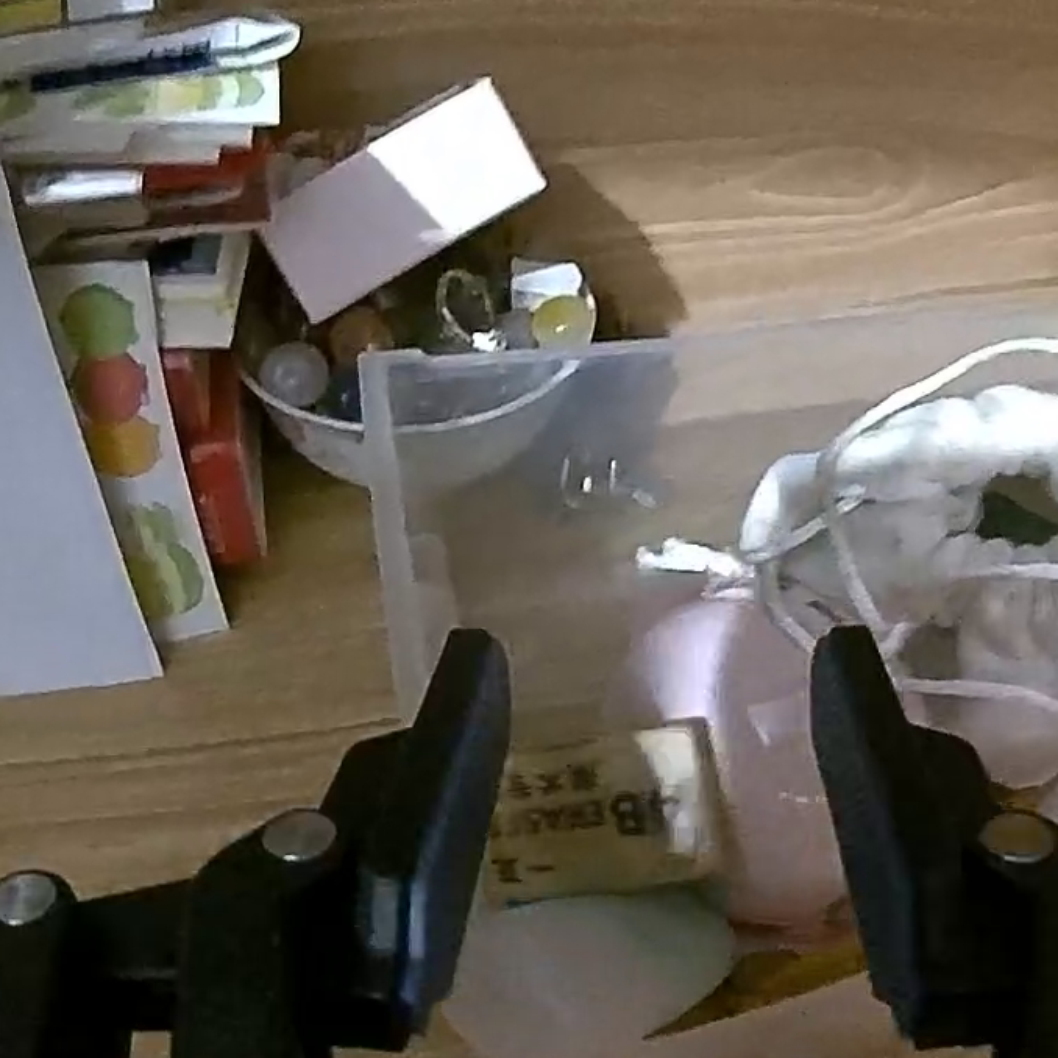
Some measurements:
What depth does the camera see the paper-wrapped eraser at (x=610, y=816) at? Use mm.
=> 133mm
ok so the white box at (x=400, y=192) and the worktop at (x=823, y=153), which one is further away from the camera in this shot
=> the worktop
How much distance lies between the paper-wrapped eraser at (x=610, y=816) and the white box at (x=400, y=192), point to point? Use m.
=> 0.165m
